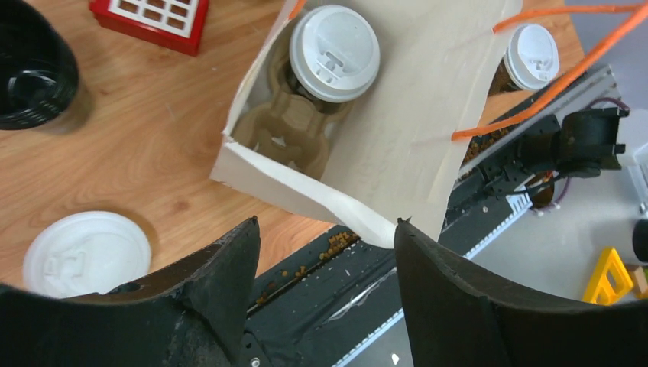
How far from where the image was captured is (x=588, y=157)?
1.410ft

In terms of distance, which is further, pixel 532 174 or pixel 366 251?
pixel 532 174

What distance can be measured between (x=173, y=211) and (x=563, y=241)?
641 mm

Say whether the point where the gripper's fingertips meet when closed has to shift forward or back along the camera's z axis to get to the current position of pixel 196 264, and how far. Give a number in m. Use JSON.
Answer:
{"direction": "back", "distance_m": 0.058}

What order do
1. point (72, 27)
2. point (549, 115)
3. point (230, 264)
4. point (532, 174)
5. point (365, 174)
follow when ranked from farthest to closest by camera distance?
point (549, 115), point (532, 174), point (72, 27), point (365, 174), point (230, 264)

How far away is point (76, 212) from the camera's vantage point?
328mm

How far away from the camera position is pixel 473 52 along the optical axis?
210 mm

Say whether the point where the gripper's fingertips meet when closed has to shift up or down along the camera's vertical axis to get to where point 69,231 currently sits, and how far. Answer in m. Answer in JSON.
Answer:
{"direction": "down", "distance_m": 0.023}

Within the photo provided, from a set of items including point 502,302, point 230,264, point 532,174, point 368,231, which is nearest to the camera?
point 502,302

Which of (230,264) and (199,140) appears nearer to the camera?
(230,264)

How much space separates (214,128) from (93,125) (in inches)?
4.66

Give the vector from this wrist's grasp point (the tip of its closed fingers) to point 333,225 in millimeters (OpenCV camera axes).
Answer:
(6, 33, 277)

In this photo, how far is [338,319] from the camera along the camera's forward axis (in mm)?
423

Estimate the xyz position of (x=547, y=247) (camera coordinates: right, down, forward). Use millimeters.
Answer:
(382, 107, 575)

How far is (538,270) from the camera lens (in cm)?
56.5

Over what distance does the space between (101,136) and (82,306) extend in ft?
1.21

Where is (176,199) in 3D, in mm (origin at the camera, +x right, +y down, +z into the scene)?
(-170, 14, 362)

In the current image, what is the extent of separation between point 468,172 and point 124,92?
47.5 cm

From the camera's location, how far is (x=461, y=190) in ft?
1.68

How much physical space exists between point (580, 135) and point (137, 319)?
1.779ft

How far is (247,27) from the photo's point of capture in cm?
39.7

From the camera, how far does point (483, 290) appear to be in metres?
0.07

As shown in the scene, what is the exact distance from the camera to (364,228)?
0.17 meters

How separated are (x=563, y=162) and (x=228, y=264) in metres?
0.52

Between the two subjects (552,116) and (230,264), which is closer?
(230,264)

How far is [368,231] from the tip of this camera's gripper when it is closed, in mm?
32

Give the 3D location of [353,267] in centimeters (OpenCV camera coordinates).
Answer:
(3.1, 10.8, 43.8)
